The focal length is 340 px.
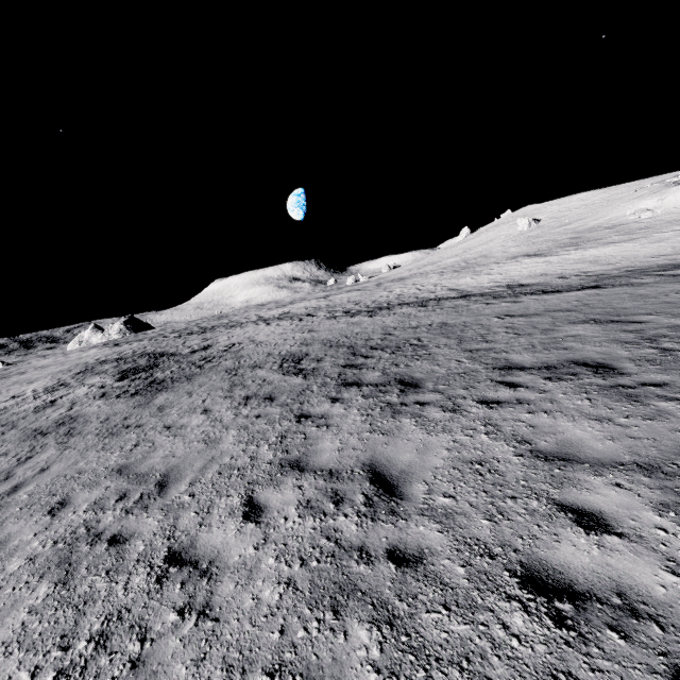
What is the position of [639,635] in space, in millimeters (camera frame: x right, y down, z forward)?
(2204, 2181, 2506)

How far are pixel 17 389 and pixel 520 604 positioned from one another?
3281 centimetres

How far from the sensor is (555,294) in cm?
1742

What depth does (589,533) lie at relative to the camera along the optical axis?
11.3ft

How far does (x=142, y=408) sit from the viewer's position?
11.9 meters

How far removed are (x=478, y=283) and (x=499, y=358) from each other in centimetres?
2263

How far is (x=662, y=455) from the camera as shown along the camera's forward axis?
4324mm

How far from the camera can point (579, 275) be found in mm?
22438

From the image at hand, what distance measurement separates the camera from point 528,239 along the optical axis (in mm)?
49375

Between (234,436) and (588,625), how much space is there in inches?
265

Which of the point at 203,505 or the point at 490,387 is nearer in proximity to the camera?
the point at 203,505

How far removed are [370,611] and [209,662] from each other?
1.45 metres

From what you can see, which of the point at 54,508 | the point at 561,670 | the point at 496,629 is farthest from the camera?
the point at 54,508

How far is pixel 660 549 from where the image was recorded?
3115 mm

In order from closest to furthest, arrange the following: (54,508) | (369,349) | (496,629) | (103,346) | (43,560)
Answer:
1. (496,629)
2. (43,560)
3. (54,508)
4. (369,349)
5. (103,346)

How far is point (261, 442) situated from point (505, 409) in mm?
4879

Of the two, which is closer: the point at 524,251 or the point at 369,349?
the point at 369,349

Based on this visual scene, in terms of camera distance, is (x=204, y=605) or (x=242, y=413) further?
(x=242, y=413)

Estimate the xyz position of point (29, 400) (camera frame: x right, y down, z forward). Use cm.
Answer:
(-1714, 331, 1875)

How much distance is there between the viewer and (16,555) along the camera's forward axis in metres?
5.04

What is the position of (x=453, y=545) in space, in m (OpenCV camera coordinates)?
(1.21, 2.19, 3.62)

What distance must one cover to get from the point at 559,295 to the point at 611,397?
42.2 ft

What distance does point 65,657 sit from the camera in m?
3.27
